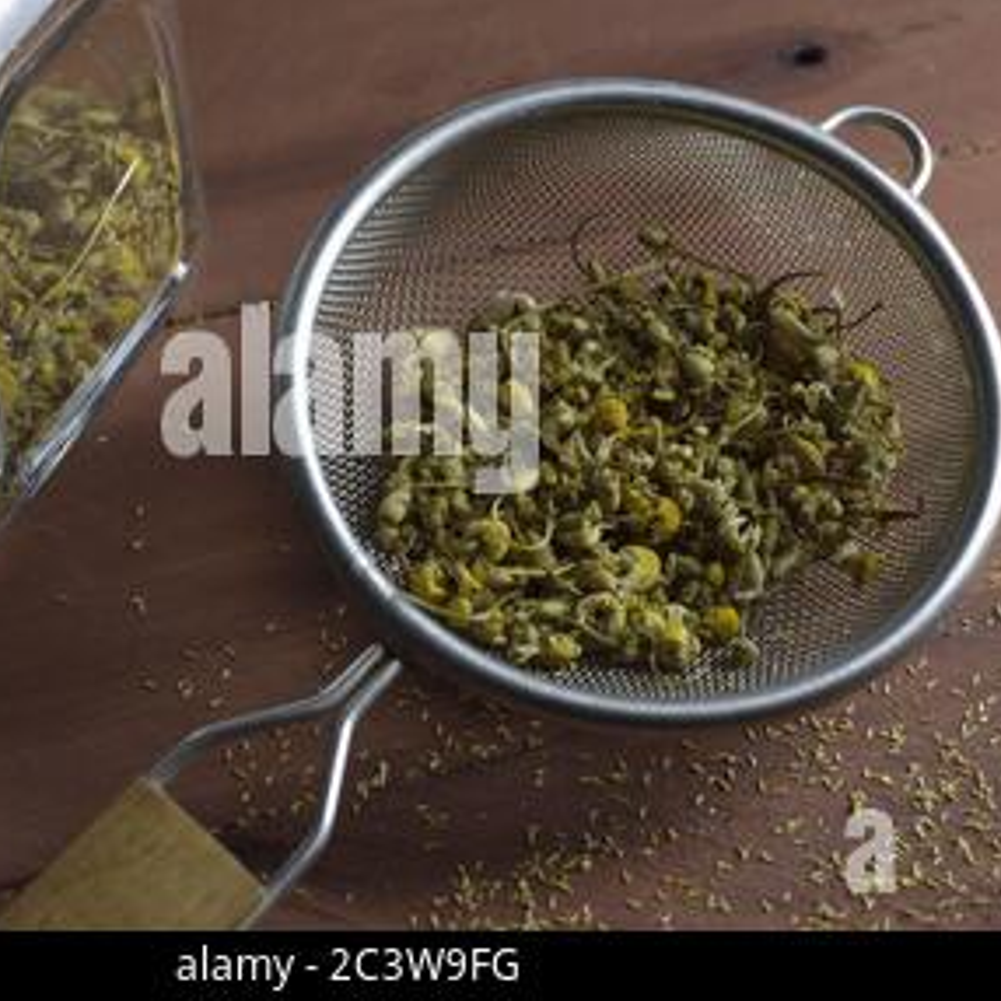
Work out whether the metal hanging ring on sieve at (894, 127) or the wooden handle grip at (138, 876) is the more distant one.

The metal hanging ring on sieve.

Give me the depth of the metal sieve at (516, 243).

56.0 cm.

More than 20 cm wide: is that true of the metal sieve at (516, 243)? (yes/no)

No.

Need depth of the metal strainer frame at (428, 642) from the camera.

48.8 cm.

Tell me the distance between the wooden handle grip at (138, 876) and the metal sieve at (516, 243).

14.1 cm.

